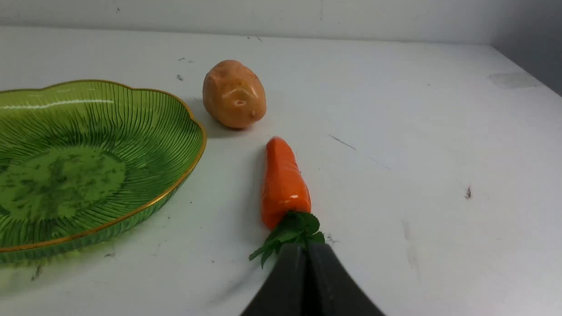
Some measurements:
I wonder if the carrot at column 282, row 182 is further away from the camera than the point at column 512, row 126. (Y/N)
N.
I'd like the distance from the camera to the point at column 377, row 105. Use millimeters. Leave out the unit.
526
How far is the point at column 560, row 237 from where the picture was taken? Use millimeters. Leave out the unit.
339
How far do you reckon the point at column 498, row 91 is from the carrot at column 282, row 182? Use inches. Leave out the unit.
15.6
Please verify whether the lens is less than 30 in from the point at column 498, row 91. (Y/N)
Y.
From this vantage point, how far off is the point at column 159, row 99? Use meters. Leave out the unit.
0.430
